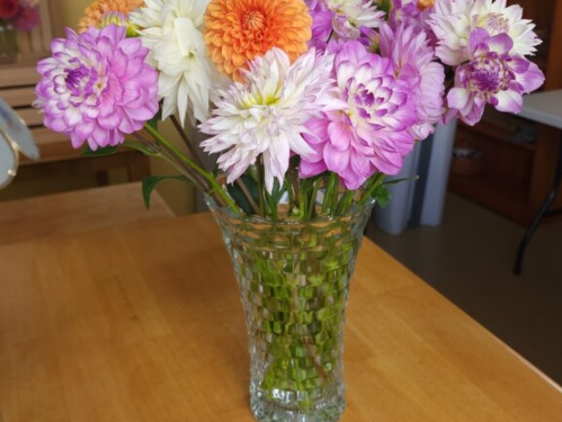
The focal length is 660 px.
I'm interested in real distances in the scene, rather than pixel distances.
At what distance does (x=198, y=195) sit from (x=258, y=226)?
1601 mm

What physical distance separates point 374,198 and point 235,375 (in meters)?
0.31

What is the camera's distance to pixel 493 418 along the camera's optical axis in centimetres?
73

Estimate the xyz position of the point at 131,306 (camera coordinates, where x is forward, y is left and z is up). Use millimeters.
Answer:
(955, 218, -138)

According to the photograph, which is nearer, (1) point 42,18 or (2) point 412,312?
(2) point 412,312

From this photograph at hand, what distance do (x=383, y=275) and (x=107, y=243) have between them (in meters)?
0.47

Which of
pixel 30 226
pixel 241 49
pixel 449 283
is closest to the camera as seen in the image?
pixel 241 49

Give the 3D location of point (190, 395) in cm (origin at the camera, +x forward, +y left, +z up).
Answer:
(77, 11, -22)

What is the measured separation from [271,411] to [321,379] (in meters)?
0.07

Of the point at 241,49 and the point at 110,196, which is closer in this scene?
the point at 241,49

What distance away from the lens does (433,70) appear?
505 millimetres

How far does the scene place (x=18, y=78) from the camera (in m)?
2.15

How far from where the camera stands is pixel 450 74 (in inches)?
22.3

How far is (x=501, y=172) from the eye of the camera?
296 centimetres

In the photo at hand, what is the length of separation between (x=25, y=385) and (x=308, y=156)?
1.71ft

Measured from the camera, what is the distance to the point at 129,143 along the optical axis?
0.57 m

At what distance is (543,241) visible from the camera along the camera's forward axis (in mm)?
2537

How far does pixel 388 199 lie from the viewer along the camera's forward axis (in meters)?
0.64

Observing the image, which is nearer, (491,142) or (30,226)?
(30,226)

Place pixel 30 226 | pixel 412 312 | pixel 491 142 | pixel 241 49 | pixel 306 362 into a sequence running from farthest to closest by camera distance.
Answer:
1. pixel 491 142
2. pixel 30 226
3. pixel 412 312
4. pixel 306 362
5. pixel 241 49

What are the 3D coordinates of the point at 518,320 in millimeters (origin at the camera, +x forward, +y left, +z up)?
(2057, -744, -342)

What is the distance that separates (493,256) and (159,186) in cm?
126

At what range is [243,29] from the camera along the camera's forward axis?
1.53 ft
